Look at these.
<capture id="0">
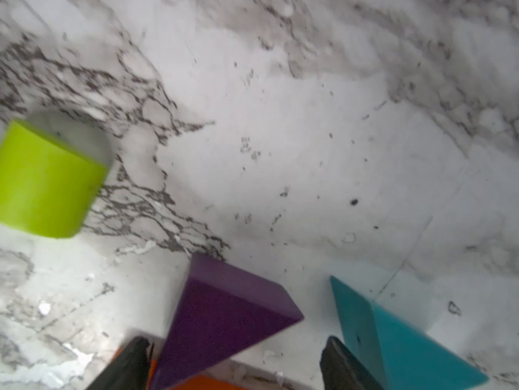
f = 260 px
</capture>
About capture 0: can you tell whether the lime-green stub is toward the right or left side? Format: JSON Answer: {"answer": "left"}
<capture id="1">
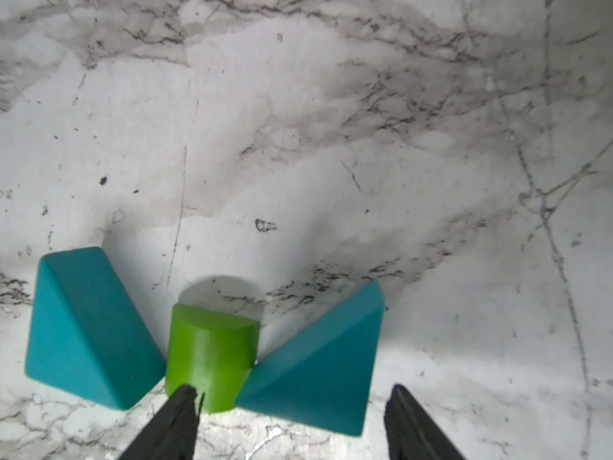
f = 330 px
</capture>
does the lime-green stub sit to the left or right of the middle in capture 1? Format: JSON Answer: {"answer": "left"}
